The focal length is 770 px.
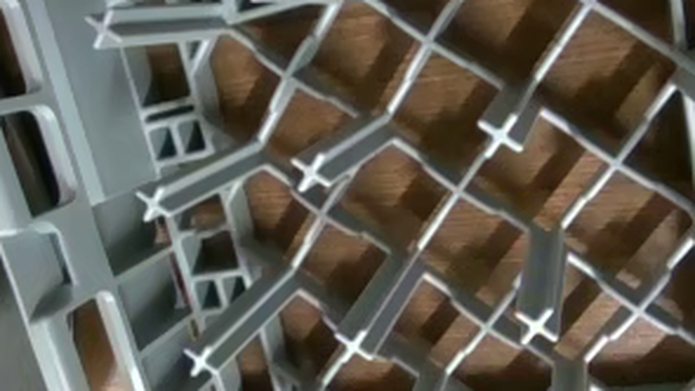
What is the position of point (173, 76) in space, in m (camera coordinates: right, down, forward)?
(-0.072, -0.049, 0.317)

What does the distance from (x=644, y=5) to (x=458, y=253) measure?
0.112 meters

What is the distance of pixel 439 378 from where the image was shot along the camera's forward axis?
30.4 cm

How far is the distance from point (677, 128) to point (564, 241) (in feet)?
0.177

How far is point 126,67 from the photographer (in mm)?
309

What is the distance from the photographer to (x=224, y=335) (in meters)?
0.253

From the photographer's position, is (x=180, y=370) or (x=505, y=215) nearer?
(x=505, y=215)

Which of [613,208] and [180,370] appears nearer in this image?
[613,208]

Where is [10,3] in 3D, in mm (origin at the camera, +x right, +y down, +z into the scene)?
(-116, -66, 261)

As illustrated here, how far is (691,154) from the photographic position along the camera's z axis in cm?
26.0

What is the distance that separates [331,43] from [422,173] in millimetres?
62

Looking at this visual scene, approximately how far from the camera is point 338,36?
297 millimetres

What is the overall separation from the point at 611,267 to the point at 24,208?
212mm

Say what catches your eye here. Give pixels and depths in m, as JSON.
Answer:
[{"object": "grey dishwasher rack", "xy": [554, 168], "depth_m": 0.289}]

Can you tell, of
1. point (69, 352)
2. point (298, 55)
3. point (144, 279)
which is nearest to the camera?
point (69, 352)

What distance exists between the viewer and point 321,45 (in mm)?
299

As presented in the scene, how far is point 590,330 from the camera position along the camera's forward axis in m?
0.299

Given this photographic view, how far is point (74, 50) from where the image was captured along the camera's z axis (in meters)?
0.283
